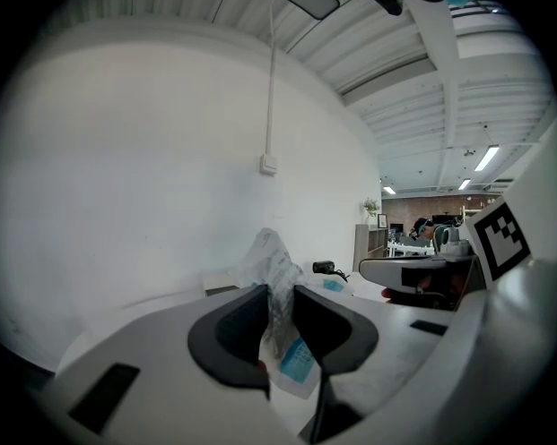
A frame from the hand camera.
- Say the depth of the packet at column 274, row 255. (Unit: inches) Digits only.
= 4.7
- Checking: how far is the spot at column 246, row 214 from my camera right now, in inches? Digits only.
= 24.2
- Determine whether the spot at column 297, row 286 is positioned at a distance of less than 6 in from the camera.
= yes
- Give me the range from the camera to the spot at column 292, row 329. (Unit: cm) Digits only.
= 10.1
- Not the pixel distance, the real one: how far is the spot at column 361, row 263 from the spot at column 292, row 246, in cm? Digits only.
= 62.3
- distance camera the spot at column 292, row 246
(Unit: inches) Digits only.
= 30.3
